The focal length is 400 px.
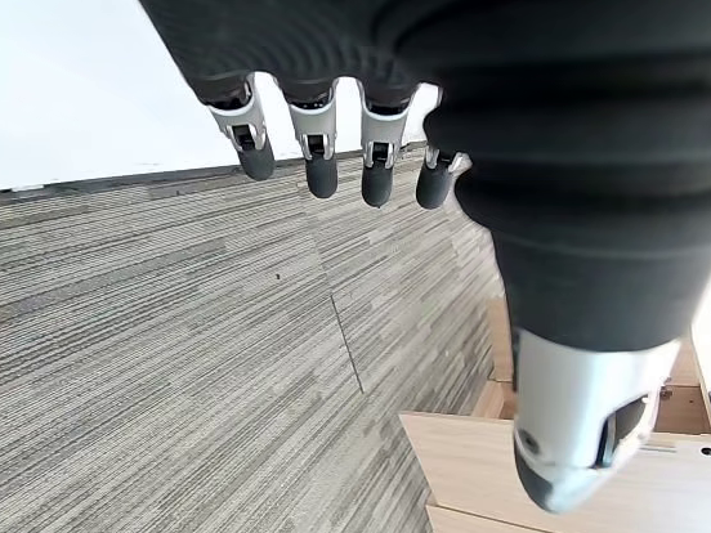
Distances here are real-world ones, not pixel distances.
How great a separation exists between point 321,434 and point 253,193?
59.8 cm

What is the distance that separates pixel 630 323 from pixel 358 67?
2.73 inches

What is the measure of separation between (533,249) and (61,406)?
0.690 metres

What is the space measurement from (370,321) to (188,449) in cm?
65.8

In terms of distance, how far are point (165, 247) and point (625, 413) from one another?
0.765m

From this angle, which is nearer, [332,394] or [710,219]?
[710,219]

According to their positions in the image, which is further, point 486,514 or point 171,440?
point 486,514

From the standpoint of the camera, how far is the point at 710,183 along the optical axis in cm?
5.9

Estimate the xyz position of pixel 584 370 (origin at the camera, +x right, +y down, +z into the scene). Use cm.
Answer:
(4.4, 2.0, 7.7)

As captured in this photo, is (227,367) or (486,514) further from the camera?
(486,514)

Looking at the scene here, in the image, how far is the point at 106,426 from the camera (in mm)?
596

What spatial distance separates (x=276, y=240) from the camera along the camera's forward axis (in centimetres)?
96.2

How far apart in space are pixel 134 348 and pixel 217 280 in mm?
206

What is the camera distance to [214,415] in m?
0.742

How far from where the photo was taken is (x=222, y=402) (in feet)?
2.491

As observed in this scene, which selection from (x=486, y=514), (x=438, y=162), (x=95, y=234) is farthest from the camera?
(x=486, y=514)

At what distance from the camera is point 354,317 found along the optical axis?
116.9 cm

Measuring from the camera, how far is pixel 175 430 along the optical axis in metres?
0.679

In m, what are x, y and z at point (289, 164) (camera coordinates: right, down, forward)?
(-0.170, -0.261, 1.054)

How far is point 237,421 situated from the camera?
78.0cm

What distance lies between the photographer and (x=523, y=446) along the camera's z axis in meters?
0.093

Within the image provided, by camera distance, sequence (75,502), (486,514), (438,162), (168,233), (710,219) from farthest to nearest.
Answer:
(486,514)
(168,233)
(75,502)
(438,162)
(710,219)

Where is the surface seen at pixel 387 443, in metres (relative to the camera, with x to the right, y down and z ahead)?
(0.095, 0.535, 1.186)
